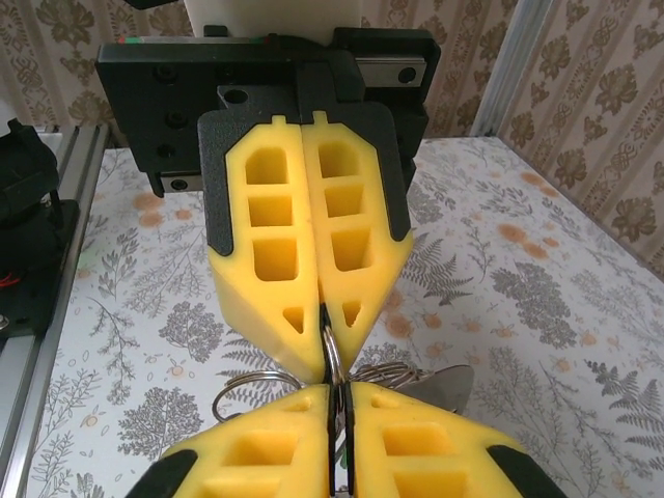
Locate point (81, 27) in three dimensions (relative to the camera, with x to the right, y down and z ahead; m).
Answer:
(-0.357, -0.311, 0.563)

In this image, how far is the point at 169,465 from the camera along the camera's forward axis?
0.199 feet

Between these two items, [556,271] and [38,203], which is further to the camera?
[556,271]

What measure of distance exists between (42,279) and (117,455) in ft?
0.678

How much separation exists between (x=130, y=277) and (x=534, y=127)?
0.732m

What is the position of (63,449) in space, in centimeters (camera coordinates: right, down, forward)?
(-20.3, 15.0, 30.0)

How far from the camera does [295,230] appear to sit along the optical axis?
0.098m

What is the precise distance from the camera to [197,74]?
11.3 centimetres

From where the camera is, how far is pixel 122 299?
40.7 centimetres

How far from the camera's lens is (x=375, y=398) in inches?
3.22

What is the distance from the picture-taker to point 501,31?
2.440ft

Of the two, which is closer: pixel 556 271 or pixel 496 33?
pixel 556 271

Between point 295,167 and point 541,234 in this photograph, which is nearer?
point 295,167

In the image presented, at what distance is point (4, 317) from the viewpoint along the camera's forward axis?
36.2cm

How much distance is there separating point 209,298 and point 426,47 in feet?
1.147

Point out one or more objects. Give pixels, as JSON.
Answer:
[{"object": "silver key blade", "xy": [453, 386]}, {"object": "keyring", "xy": [330, 348]}]

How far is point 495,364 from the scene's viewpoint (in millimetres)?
401
